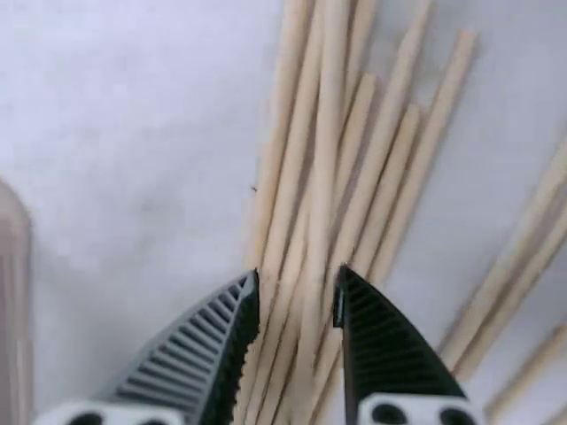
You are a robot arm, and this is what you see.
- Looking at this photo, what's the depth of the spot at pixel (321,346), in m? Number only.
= 0.146
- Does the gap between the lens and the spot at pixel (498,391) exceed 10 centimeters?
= Yes
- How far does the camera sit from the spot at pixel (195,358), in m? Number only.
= 0.093
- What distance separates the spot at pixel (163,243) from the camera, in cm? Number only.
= 13.6
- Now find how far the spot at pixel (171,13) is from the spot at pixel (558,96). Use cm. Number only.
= 10.9
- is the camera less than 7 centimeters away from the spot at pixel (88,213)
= No
